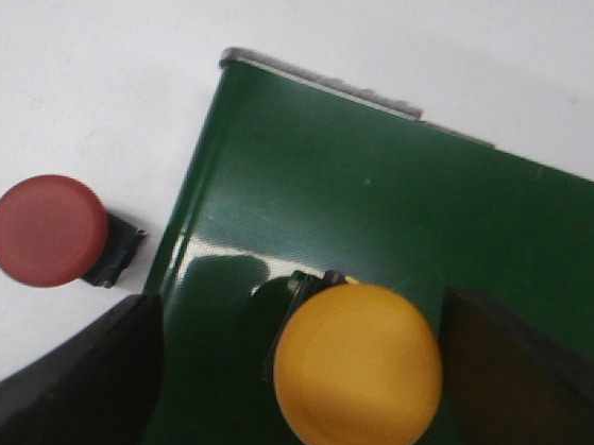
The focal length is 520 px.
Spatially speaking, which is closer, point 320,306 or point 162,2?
point 320,306

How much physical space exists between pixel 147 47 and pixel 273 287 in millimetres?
150

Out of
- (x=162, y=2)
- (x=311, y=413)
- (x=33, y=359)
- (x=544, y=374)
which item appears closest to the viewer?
(x=544, y=374)

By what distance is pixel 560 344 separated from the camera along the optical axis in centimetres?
8.7

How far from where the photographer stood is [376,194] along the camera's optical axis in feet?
0.646

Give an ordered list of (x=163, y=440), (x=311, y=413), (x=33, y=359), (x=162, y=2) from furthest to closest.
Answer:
(x=162, y=2)
(x=33, y=359)
(x=163, y=440)
(x=311, y=413)

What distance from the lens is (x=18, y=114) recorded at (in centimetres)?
25.3

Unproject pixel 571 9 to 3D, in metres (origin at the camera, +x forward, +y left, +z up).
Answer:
(0.292, -0.155, 0.121)

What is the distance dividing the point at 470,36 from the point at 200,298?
20.7 cm

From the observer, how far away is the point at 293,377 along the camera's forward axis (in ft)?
0.361

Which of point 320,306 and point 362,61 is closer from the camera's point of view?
point 320,306

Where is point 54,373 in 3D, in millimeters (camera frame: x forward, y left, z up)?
(79, 36, -22)

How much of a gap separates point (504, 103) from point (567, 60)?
0.152ft

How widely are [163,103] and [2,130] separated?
76mm

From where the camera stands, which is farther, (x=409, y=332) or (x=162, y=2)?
(x=162, y=2)

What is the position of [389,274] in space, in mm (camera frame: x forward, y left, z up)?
(195, -35, -19)

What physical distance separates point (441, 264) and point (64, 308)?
6.79 inches

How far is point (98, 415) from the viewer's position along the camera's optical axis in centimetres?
8.6

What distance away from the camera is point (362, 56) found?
27.6cm

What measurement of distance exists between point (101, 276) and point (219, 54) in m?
0.127

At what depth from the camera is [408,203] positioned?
0.649 ft

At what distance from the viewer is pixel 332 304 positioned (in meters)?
0.111

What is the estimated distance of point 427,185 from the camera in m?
0.199
